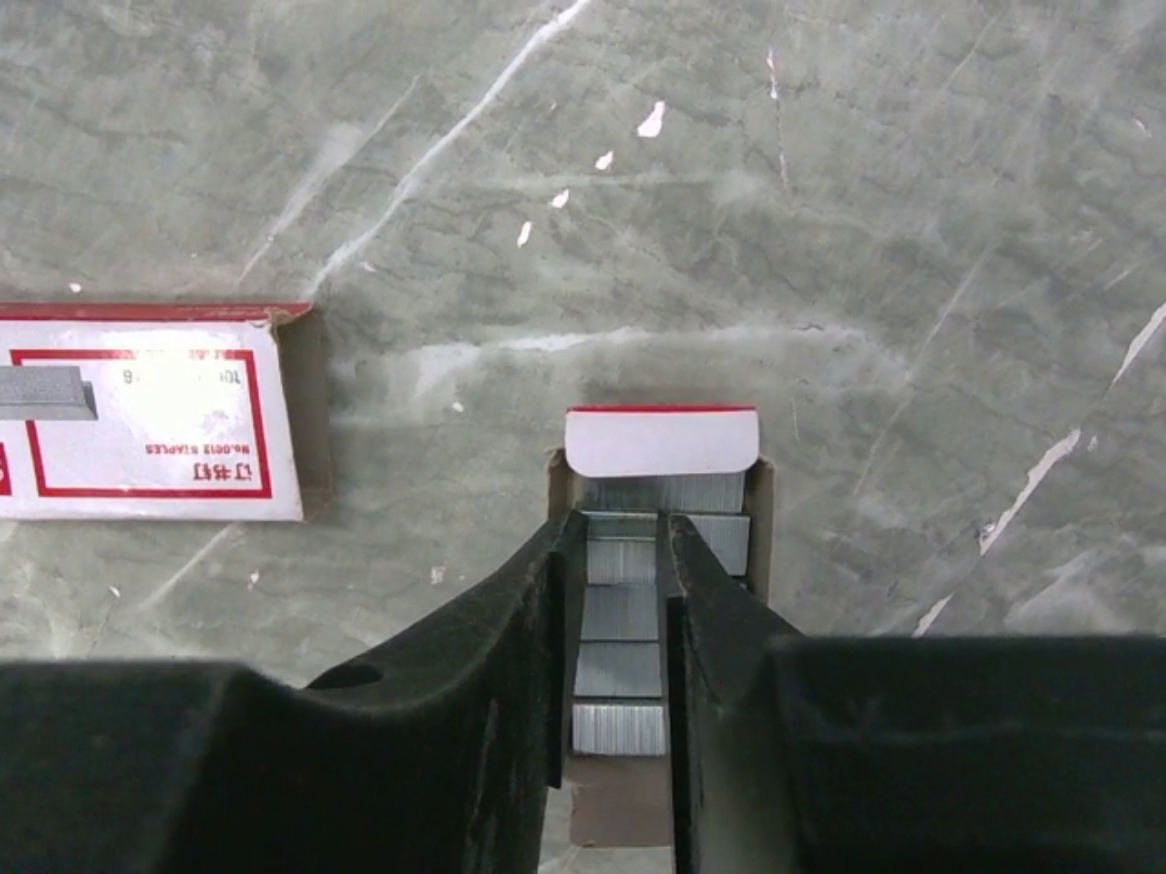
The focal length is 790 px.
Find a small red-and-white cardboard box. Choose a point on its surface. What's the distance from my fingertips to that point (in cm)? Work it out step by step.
Where the fingertips would meet: pixel (619, 532), depth: about 14.9 cm
Small red-and-white cardboard box: pixel (92, 410), depth: about 13.8 cm
Forward = object depth - fingertip depth = 13.8 - 14.9 = -1.1 cm
Right of the fingertips: about -9.2 cm
Down from the fingertips: about -2.3 cm
Distance = sqrt(forward^2 + right^2 + down^2) = sqrt((-1.1)^2 + (-9.2)^2 + (-2.3)^2) = 9.5 cm
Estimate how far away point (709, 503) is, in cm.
15.3
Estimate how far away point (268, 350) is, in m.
0.134
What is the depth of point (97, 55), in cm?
13.8
